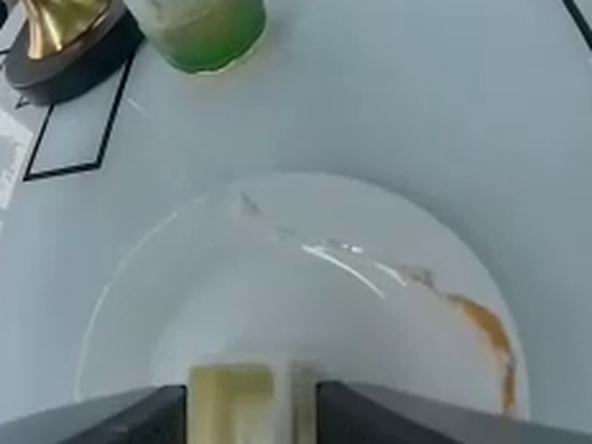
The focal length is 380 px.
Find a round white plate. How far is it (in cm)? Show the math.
Pixel: (317, 269)
Edge pixels: (304, 360), (312, 174)
Size in the image = sqrt((312 - 304)^2 + (360 - 174)^2) = 186 px
Physical size: about 6.4 cm
Distance = focal length * physical size / size in the image = 380 * 6.4 / 186 = 13.1 cm
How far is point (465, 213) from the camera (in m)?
0.125
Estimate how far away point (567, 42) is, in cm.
13.3
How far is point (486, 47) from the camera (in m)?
0.149
